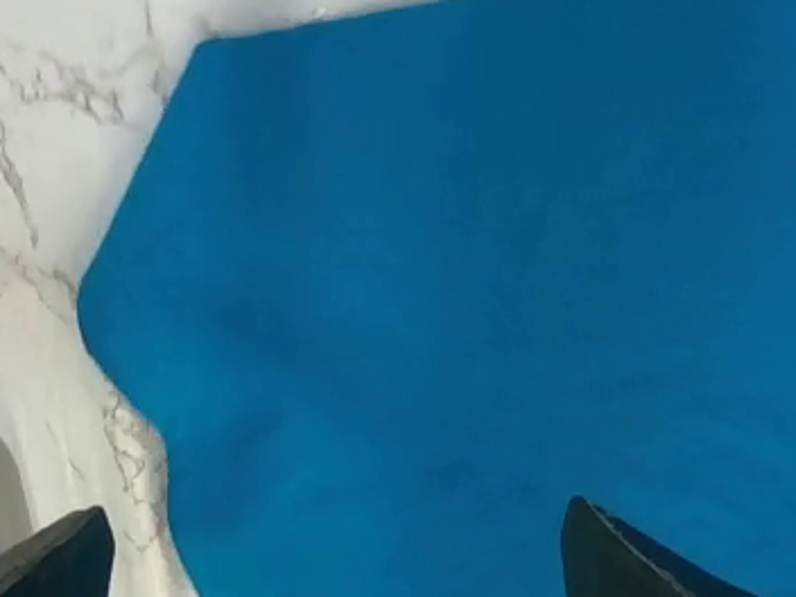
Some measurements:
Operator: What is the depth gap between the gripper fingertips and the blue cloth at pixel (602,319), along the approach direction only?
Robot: Around 0.11 meters to go.
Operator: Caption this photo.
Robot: A plain blue cloth lies on a white marble-patterned surface, with dark gripper tips at the bottom.
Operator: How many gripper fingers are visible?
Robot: Two gripper fingers are visible.
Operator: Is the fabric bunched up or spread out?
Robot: Spread out mostly flat
